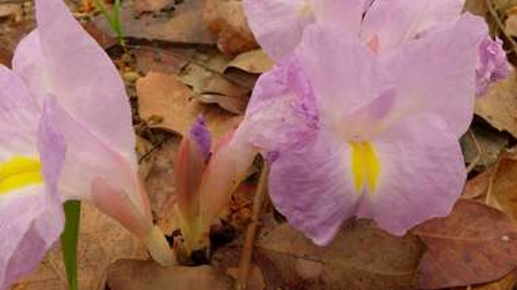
Distance of the dead leaf stem at x=246, y=259 from the lens? Use cm.
Answer: 24.8 cm
What distance is the fallen leaf at x=341, y=268 from the camera at? Use cm.
Answer: 24.5 cm
What's the distance between the ruffled petal at x=71, y=61 and the fallen leaf at x=341, y=268? Use cm.
Answer: 8.4 cm
